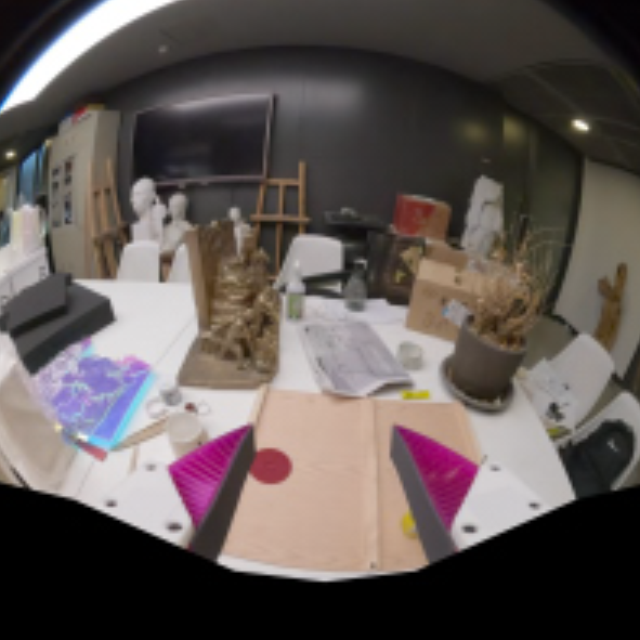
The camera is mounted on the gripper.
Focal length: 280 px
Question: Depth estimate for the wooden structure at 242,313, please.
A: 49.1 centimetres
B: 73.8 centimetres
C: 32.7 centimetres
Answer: B: 73.8 centimetres

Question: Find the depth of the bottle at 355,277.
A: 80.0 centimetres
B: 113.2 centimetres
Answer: B: 113.2 centimetres

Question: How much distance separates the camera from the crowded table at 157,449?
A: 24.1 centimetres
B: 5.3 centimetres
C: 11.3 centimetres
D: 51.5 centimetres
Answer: D: 51.5 centimetres

